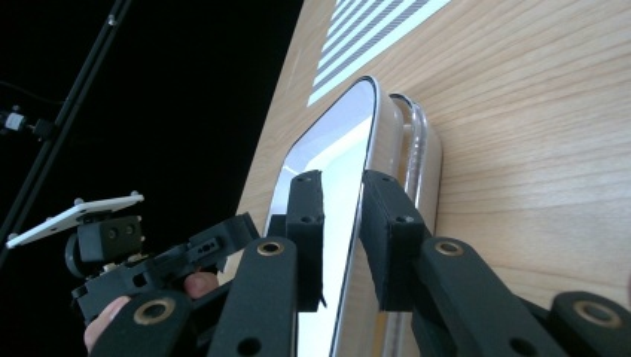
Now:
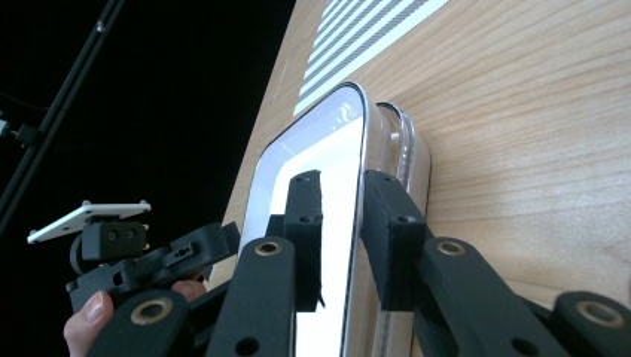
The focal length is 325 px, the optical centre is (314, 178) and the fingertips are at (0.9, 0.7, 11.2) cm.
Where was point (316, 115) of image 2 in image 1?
[336, 111]
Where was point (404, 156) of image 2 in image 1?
[415, 147]
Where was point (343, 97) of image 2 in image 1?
[360, 92]
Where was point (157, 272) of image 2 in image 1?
[180, 270]
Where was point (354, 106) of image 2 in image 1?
[370, 100]
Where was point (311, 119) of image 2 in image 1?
[331, 116]
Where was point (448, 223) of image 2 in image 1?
[460, 216]
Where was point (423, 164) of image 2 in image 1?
[434, 157]
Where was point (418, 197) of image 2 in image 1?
[430, 189]
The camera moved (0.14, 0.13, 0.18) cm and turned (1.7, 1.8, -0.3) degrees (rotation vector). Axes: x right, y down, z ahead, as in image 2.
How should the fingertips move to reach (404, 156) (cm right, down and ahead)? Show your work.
Same point in image 1: (415, 147)
Lens distortion: small
Corrected for the turn = (415, 147) rotated by (-1.7, -1.8, 0.3) degrees = (404, 157)
Shift in y = 157 - 156 = 1 px, too small to triangulate
Depth by eye ≈ 12.6 cm
Right of the camera = (x - centre x) * depth / focal length = (404 - 314) * 12.6 / 325 = 3.5 cm
Down from the camera = (y - centre y) * depth / focal length = (156 - 178) * 12.6 / 325 = -0.9 cm
From the fingertips = (right, down, depth) - fingertips = (3.5, -0.9, 12.6) - (0.9, 0.7, 11.2) = (2.6, -1.6, 1.4) cm
Is that point where the fingertips would close? no
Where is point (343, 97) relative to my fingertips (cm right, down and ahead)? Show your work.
Same point in image 1: (360, 92)
Lens distortion: small
Corrected for the turn = (360, 92) rotated by (-1.7, -1.8, 0.3) degrees = (350, 103)
Shift in x = 350 - 343 = 7 px, too small to triangulate
Depth by eye ≈ 17.7 cm
Right of the camera = (x - centre x) * depth / focal length = (343 - 314) * 17.7 / 325 = 1.6 cm
Down from the camera = (y - centre y) * depth / focal length = (97 - 178) * 17.7 / 325 = -4.4 cm
From the fingertips = (right, down, depth) - fingertips = (1.6, -4.4, 17.7) - (0.9, 0.7, 11.2) = (0.7, -5.1, 6.5) cm
Is that point where the fingertips would close? no
